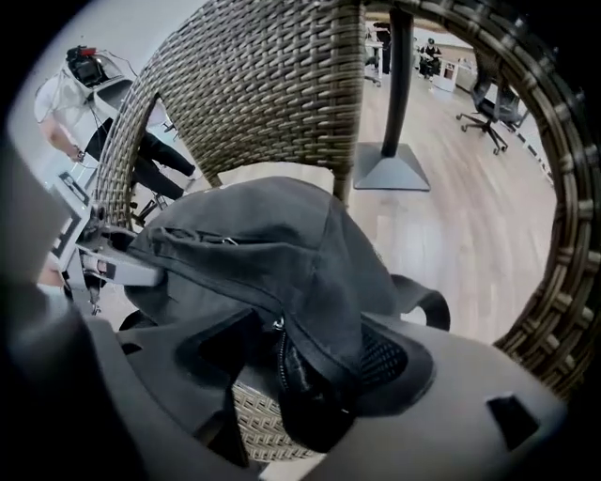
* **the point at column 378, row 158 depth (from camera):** 65 centimeters
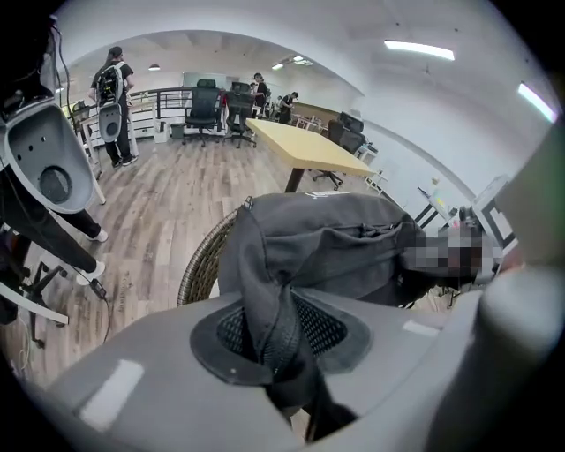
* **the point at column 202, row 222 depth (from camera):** 101 centimeters
